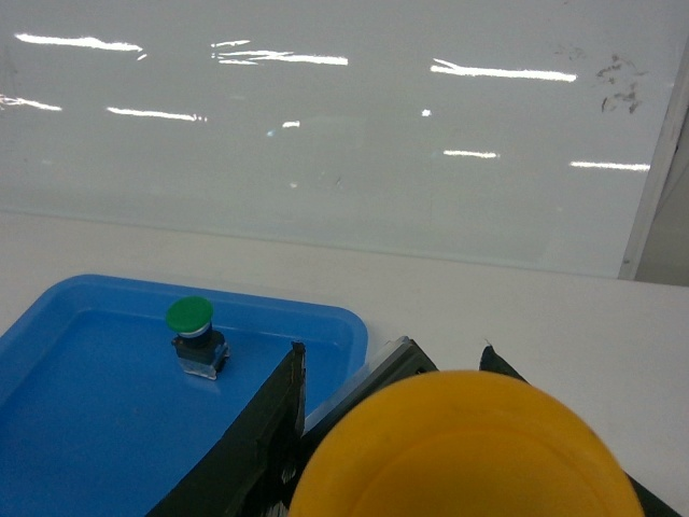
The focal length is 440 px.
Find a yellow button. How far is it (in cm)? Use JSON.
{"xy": [463, 458], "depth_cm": 6.3}
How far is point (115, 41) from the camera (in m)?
0.509
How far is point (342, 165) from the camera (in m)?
0.529
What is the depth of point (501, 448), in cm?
6.5
